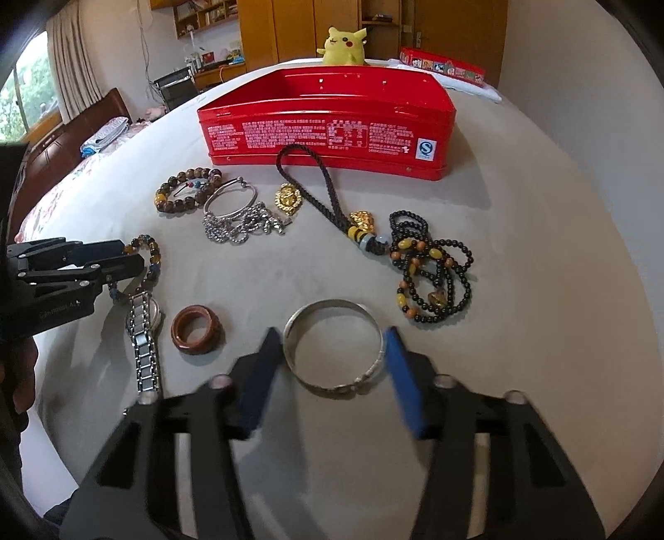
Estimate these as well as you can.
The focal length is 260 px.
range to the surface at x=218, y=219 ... 178 millimeters
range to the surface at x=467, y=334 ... 120 millimeters
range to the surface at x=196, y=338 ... 123 millimeters
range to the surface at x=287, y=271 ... 149 millimeters
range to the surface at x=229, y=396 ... 70 millimeters
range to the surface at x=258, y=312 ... 133 millimeters
